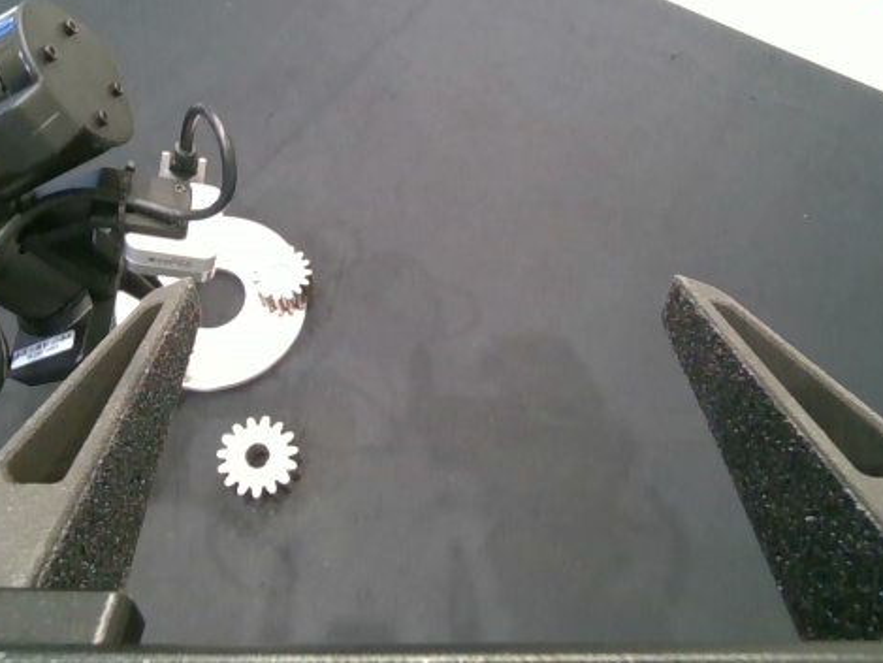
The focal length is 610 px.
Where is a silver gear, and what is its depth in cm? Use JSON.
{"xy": [260, 464], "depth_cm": 40.9}
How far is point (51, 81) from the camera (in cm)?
23.6
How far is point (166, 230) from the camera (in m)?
0.315
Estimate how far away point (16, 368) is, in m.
0.327
